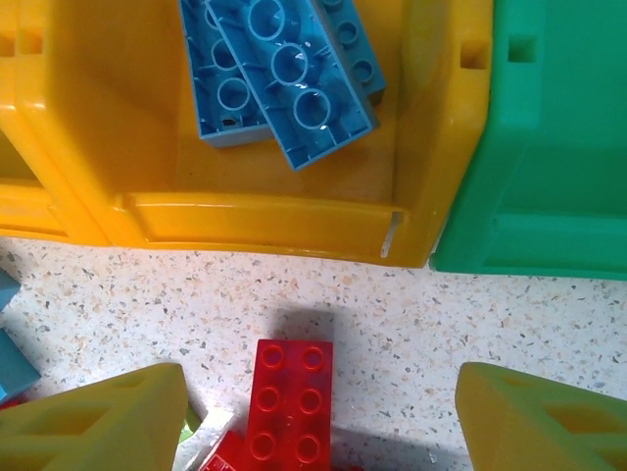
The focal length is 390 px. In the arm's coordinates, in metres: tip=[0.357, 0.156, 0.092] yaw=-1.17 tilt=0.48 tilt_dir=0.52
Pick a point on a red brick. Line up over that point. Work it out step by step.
Red brick: pixel (289, 397)
Spot straight below the gripper: (330, 319)
Error right in the image ≈ -0.015 m
Error up in the image ≈ -0.025 m
Image right, in the arm's axes = (cos(yaw), sin(yaw)) = (cos(-1.17), sin(-1.17)) = (0.390, -0.921)
Image up, in the arm's axes = (-sin(yaw), cos(yaw)) = (0.921, 0.390)
Move = error right · image right + error up · image up = -0.015 · (0.390, -0.921) + (-0.025) · (0.921, 0.390) = (-0.029, 0.004) m
New position = tip + move = (0.357, 0.156) + (-0.029, 0.004) = (0.328, 0.160) m
Length of the move = √((-0.029)² + 0.004²) = 0.029 m
Lined up to begin with (within 0.02 m)? 0.029 ≥ 0.02, so no
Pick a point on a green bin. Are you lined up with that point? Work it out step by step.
Green bin: pixel (558, 147)
Spot straight below the gripper: (330, 319)
Error right in the image ≈ 0.099 m
Error up in the image ≈ 0.074 m
Image right, in the arm's axes = (cos(yaw), sin(yaw)) = (cos(-1.17), sin(-1.17)) = (0.390, -0.921)
Image up, in the arm's axes = (-sin(yaw), cos(yaw)) = (0.921, 0.390)
Move = error right · image right + error up · image up = 0.099 · (0.390, -0.921) + 0.074 · (0.921, 0.390) = (0.107, -0.062) m
New position = tip + move = (0.357, 0.156) + (0.107, -0.062) = (0.464, 0.094) m
Length of the move = √(0.107² + (-0.062)²) = 0.124 m
Lined up (within 0.02 m)? 0.124 ≥ 0.02, so no
